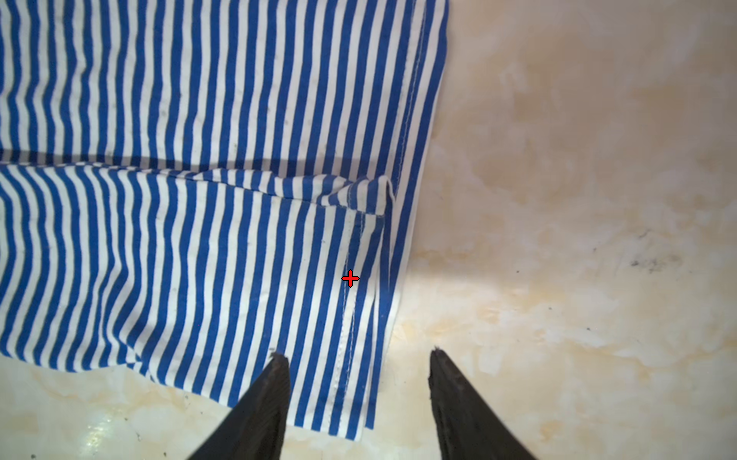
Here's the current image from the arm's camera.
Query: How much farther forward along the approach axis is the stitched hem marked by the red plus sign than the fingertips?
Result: Along the gripper's pointing direction, the stitched hem marked by the red plus sign lies ahead of the fingertips by 5.2 cm.
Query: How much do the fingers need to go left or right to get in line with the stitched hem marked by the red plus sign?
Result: For the fingers to line up with the stitched hem marked by the red plus sign, the hand should shift 0.3 cm to the left.
